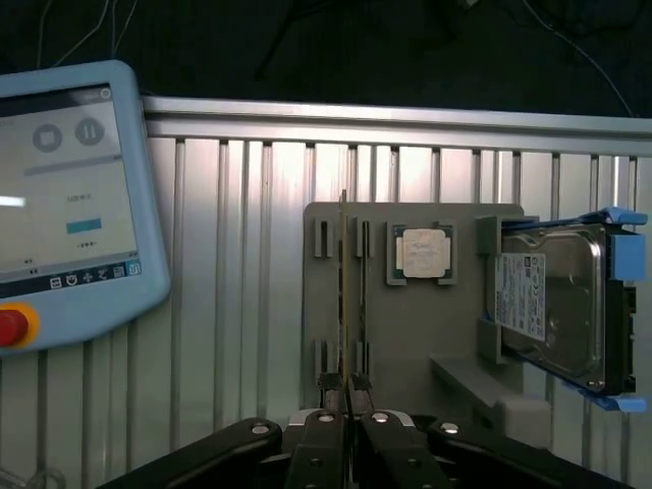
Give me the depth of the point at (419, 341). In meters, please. roughly 0.369 m
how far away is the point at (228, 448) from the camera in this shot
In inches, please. roughly 3.5 in
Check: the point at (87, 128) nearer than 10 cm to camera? no
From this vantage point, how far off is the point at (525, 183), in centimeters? roughly 38.4 cm
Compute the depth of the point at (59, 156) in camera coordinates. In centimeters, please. roughly 33.2 cm
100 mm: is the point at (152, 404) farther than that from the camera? yes
